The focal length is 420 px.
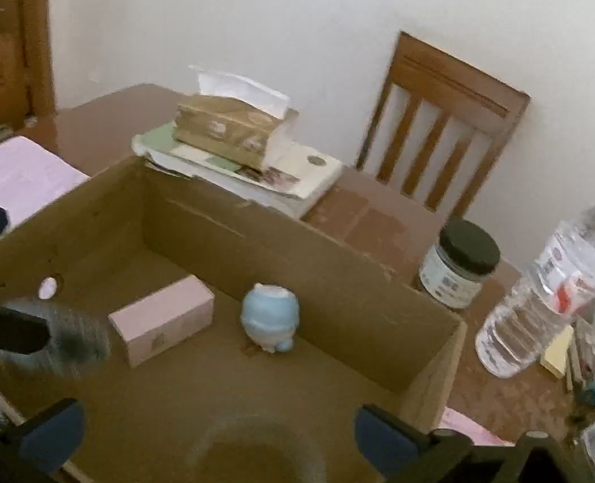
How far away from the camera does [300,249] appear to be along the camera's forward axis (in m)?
0.315

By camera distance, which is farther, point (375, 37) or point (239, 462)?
point (375, 37)

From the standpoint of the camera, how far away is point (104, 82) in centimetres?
176.0

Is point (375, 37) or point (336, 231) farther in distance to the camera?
point (375, 37)

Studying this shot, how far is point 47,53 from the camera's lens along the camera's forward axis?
1698mm

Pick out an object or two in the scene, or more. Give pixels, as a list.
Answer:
- clear tape roll [256,424]

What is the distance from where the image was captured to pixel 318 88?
1.286 metres

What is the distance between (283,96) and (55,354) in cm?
41.3

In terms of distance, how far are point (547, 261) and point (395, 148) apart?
90.8 centimetres

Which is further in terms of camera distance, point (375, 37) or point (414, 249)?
point (375, 37)

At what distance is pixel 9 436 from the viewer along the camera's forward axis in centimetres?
7.5

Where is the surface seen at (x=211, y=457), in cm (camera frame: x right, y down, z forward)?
(-5.7, 14.9, 26.1)

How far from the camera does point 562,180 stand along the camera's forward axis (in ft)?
3.283

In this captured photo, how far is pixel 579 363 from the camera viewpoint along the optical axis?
16.76 inches

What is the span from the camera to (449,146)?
3.672 feet

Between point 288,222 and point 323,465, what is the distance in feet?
0.581

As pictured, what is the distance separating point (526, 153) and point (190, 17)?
3.918 ft

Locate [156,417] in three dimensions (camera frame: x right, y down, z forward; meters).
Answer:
(-0.100, 0.125, 0.272)
